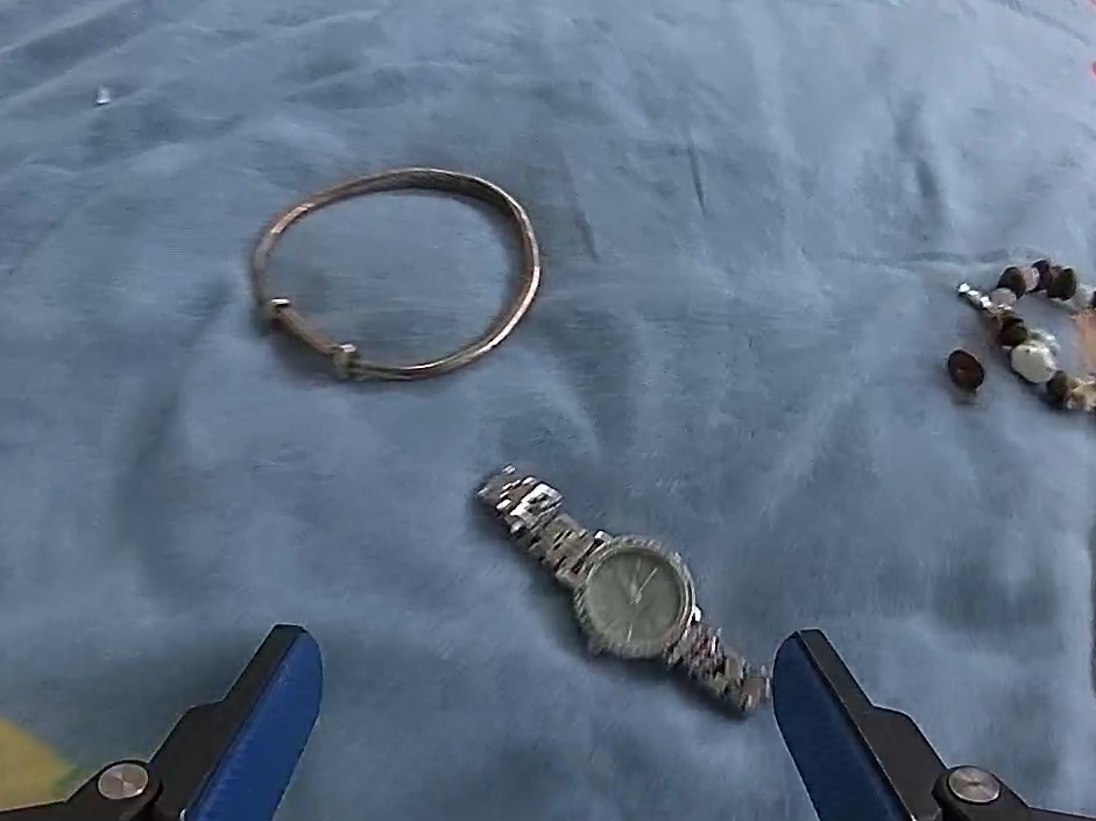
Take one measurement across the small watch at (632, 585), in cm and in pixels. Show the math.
True span ≈ 2.4 cm
Opposite edges: (580, 624), (676, 553)
Apparent span = sqrt((676 - 580)^2 + (624 - 553)^2) = 119 px
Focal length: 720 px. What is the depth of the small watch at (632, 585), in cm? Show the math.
Depth = focal length * true span / apparent span = 720 * 2.4 / 119 = 14.5 cm
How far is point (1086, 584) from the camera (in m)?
0.14
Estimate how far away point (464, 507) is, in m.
0.14
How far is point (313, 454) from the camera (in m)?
0.14
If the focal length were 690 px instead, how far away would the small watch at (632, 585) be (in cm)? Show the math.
Depth = focal length * true span / apparent span = 690 * 2.4 / 119 = 13.9 cm
